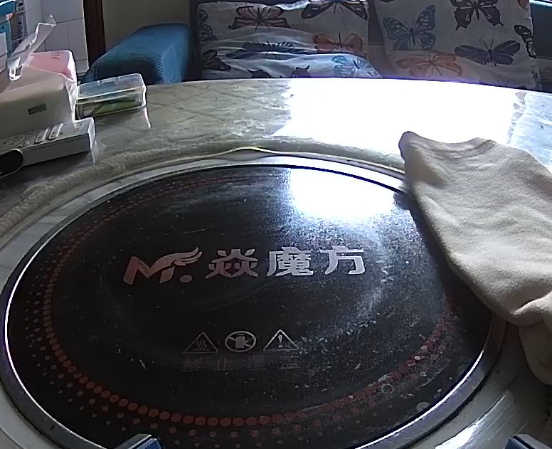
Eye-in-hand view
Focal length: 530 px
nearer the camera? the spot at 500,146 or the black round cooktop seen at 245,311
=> The black round cooktop seen at 245,311
